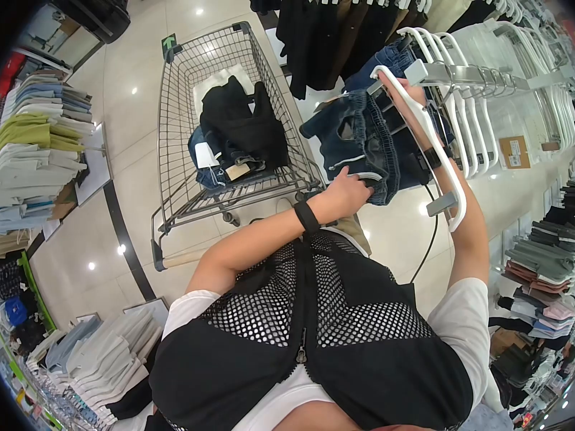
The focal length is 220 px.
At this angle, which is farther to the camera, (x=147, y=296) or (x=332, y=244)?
(x=147, y=296)

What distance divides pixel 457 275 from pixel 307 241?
294 mm

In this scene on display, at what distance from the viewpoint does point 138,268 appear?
1438 millimetres

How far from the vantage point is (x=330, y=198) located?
403 millimetres

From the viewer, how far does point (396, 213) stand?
1.35m

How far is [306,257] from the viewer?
1.249 ft

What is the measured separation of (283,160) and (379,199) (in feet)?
1.56

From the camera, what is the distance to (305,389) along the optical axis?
0.15 metres

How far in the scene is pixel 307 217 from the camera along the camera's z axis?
0.40 meters

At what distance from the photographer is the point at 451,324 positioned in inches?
8.29

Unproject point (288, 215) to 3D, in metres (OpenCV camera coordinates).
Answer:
(0.003, 0.000, 0.404)

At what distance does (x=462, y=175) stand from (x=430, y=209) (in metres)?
0.11

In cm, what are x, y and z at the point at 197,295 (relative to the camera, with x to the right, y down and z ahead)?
(-13.6, 11.8, 29.7)

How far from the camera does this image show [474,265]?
26.7 cm

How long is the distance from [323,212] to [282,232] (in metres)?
0.08

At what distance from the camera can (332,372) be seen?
0.16 m

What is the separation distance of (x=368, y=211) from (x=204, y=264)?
1221mm

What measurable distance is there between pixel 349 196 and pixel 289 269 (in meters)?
0.18

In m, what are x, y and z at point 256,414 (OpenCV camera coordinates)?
(-0.030, 0.170, 0.131)
